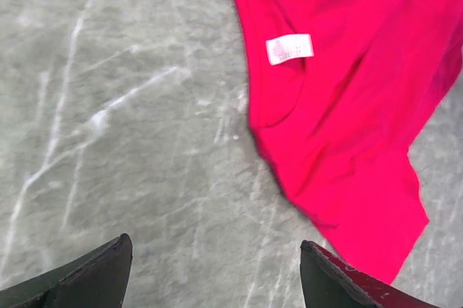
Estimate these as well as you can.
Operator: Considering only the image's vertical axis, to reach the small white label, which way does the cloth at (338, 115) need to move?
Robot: up
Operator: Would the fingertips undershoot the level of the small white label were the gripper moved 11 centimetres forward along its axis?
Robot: yes
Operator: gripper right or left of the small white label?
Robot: left
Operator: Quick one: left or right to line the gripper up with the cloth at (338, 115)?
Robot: right
